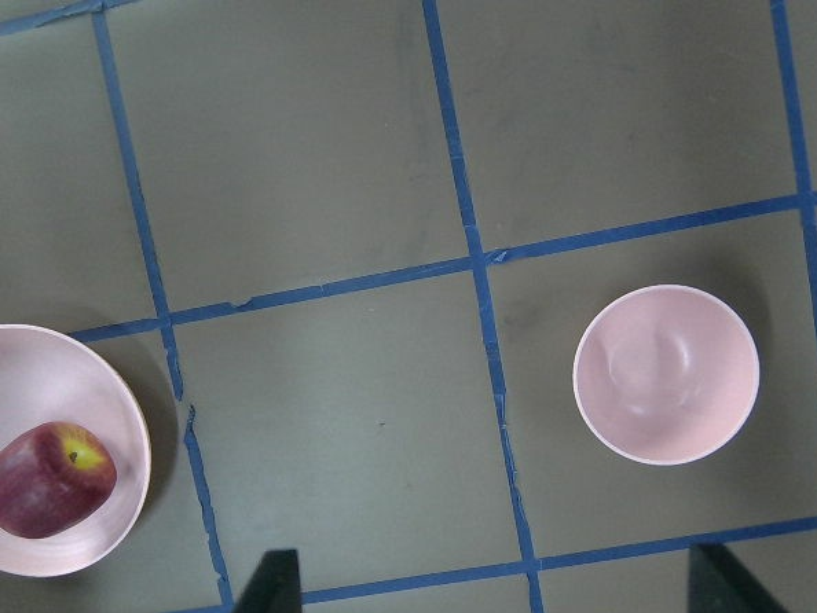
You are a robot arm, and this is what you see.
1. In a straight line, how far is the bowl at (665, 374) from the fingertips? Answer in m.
~0.330 m
